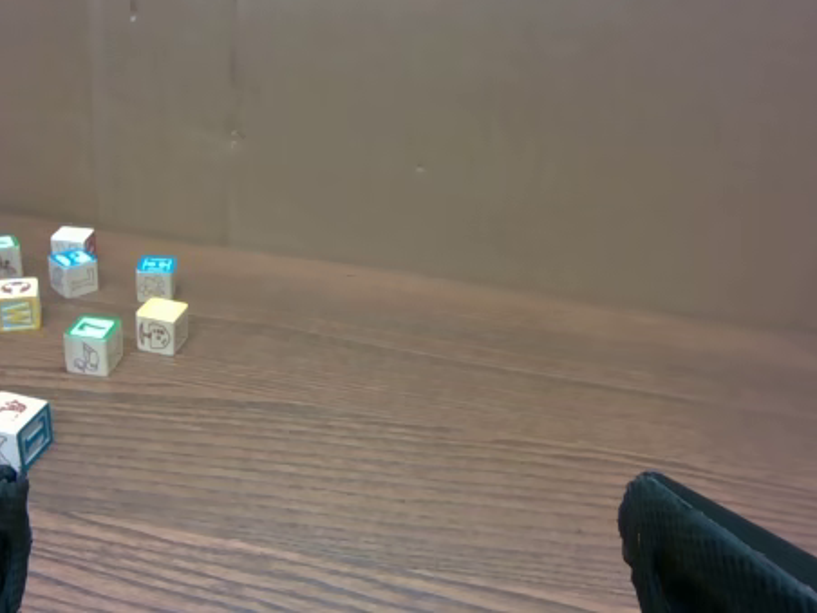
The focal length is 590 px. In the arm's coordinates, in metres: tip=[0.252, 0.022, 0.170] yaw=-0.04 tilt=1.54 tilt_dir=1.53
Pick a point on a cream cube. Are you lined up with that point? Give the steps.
Cream cube: at (91, 340)
Spot straight below the gripper: below the picture
Gap right in the picture ≈ -0.155 m
Gap up in the picture ≈ 0.268 m
Picture right, in the arm's axes = (cos(yaw), sin(yaw)) = (cos(-0.04), sin(-0.04)) = (0.999, -0.040)
Picture up, in the arm's axes = (-sin(yaw), cos(yaw)) = (0.040, 0.999)
Move = gap right * picture right + gap up * picture up = -0.155 * (0.999, -0.040) + 0.268 * (0.040, 0.999) = (-0.144, 0.274) m
Target = tip + move = (0.252, 0.022) + (-0.144, 0.274) = (0.108, 0.296) m
Length of the move = sqrt((-0.144)^2 + 0.274^2) = 0.310 m
Lined up (within 0.02 m)? 0.310 >= 0.02, so no
